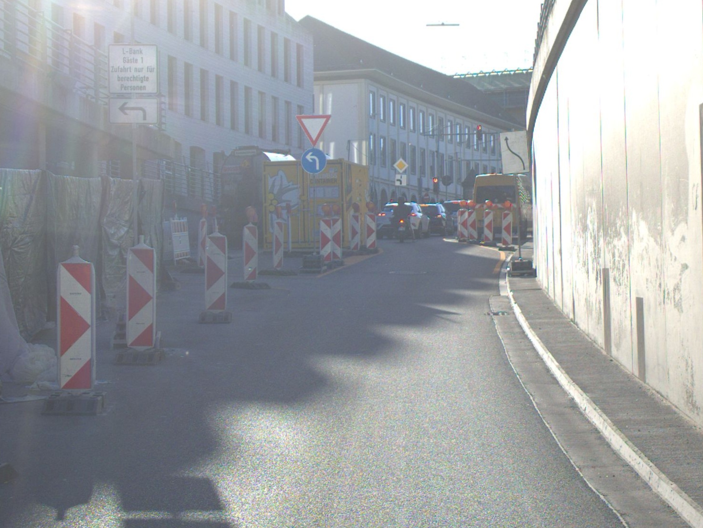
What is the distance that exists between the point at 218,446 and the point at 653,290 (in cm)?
452

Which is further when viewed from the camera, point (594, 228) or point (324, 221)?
point (324, 221)

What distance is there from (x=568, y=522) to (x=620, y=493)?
98cm

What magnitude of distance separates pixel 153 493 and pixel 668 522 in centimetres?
293

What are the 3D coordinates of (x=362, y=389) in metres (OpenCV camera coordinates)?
(0.10, 1.12, 14.65)

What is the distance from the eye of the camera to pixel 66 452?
10862mm

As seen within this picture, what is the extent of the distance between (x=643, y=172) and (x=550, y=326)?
624 centimetres

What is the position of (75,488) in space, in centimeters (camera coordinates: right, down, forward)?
(-160, 129, 947)

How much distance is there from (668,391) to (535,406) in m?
1.10

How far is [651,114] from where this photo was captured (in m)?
13.6

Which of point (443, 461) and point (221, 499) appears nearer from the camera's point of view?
point (221, 499)

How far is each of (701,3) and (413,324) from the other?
11.4 m

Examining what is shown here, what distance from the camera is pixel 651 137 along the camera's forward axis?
1378 cm

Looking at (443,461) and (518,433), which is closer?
(443,461)

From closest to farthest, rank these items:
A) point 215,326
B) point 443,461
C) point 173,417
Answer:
point 443,461, point 173,417, point 215,326

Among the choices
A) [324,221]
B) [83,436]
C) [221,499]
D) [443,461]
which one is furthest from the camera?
[324,221]

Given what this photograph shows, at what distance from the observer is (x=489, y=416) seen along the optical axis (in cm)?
1300

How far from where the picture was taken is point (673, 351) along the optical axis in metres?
12.9

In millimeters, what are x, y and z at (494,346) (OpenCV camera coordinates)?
(1658, 948, 19002)

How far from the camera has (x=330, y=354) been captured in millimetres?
17920

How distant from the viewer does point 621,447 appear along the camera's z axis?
1119 centimetres

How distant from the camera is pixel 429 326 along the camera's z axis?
852 inches

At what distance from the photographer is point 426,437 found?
11654 mm
